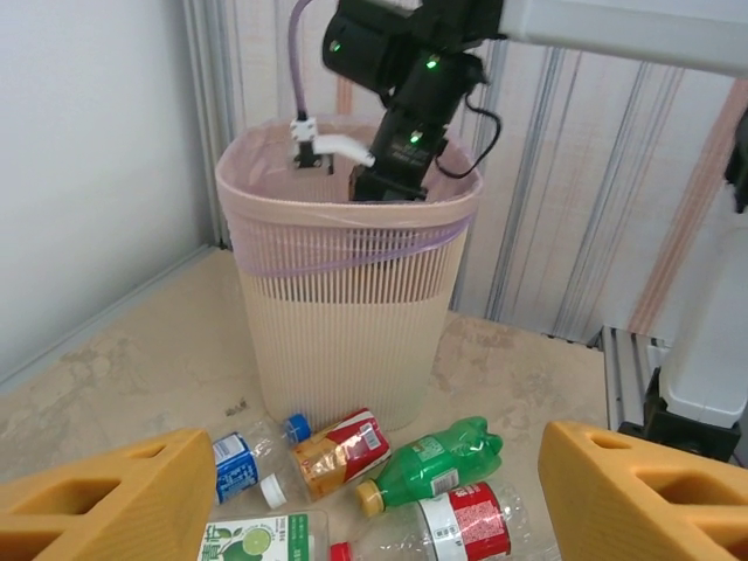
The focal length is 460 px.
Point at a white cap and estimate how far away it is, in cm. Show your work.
Pixel: (274, 496)
Opposite edges: (265, 478), (280, 506)
Span in the image = √((280 − 265)² + (506 − 478)²) = 32 px
Real span ≈ 3.0 cm
Distance = focal length × real span / span in the image = 460 × 3.0 / 32 = 43.1 cm
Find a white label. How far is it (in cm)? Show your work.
Pixel: (445, 482)
Opposite edges: (431, 488), (459, 476)
Span in the image = √((459 − 431)² + (488 − 476)²) = 30 px
Real span ≈ 3.1 cm
Distance = focal length × real span / span in the image = 460 × 3.1 / 30 = 47.5 cm
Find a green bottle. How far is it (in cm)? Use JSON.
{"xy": [458, 456], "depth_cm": 45.1}
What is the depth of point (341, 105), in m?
0.73
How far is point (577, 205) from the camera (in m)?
0.67
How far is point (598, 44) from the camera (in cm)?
30.9
